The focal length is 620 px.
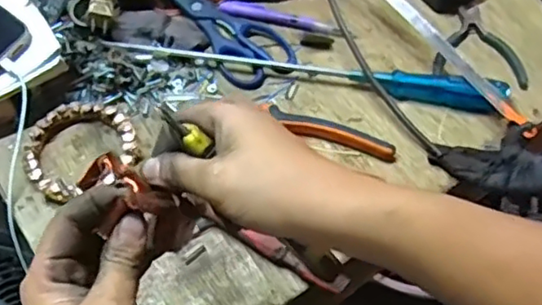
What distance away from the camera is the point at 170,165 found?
12.95 inches

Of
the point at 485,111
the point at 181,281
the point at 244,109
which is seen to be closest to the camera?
the point at 244,109

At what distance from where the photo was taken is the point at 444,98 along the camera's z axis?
1.924 feet

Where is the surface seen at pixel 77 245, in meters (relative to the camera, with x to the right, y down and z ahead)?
(-0.103, 0.049, 0.318)

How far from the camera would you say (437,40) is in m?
0.591

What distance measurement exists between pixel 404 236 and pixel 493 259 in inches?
1.58

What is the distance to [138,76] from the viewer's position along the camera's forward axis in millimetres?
599

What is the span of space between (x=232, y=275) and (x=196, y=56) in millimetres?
231

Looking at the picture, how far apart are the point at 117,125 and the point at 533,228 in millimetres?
381

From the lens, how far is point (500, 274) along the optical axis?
28.8 centimetres

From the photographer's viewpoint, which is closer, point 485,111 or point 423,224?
point 423,224

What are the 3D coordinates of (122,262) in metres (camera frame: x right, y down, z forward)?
(-0.076, 0.056, 0.310)

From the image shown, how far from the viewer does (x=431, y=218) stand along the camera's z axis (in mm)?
293

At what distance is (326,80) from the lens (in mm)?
612

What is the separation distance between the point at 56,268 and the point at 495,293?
0.693 ft

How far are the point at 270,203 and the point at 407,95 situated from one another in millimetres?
334

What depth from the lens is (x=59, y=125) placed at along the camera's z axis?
57.0 cm

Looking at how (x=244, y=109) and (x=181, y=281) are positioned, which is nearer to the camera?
(x=244, y=109)

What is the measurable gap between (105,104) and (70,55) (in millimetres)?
66

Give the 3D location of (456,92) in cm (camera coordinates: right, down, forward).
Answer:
(17.0, -5.5, 58.0)

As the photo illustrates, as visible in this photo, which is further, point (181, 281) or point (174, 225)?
point (181, 281)

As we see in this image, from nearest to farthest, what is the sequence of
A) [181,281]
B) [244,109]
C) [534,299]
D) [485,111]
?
[534,299] < [244,109] < [181,281] < [485,111]

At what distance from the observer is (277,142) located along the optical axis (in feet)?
1.045
